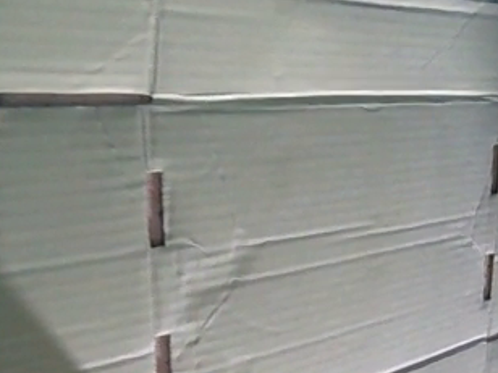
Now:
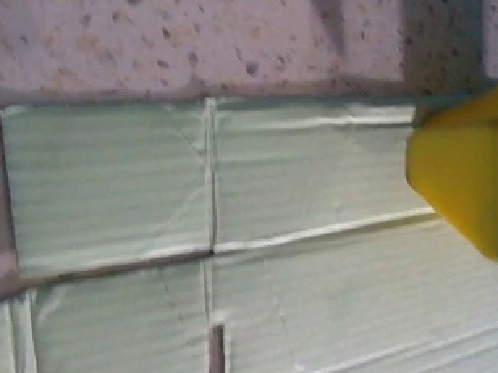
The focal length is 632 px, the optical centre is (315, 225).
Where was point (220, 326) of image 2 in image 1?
[159, 175]
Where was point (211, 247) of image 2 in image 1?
[149, 94]
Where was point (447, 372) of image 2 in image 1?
[388, 259]
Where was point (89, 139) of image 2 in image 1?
out of view
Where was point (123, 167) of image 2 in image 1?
out of view
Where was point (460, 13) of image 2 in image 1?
out of view
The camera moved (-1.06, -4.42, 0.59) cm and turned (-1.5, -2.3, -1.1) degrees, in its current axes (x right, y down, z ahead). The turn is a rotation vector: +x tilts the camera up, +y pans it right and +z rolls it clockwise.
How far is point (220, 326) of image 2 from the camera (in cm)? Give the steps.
Same point in image 1: (159, 175)
Lens distortion: small
Without the rotation = (159, 175) rotated by (1.5, 2.3, 1.1) degrees = (186, 156)
Shift in y = 156 - 326 = -170 px
Pixels from centre = 156 - 225 = -69 px
Depth = (focal length * move down - pixels from centre * move ahead) / shift = (632 * (-4.42) - (-69) * 0.59) / (-170) = (-2793.44 - (-40.71)) / (-170) = -2752.73 / (-170) = 16.2 cm
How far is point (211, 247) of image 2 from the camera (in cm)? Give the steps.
Same point in image 1: (149, 94)
Lens distortion: small
Without the rotation = (149, 94) rotated by (1.5, 2.3, 1.1) degrees = (178, 75)
Shift in y = 75 - 247 = -172 px
Pixels from centre = 75 - 225 = -150 px
Depth = (focal length * move down - pixels from centre * move ahead) / shift = (632 * (-4.42) - (-150) * 0.59) / (-172) = (-2793.44 - (-88.5)) / (-172) = -2704.94 / (-172) = 15.7 cm
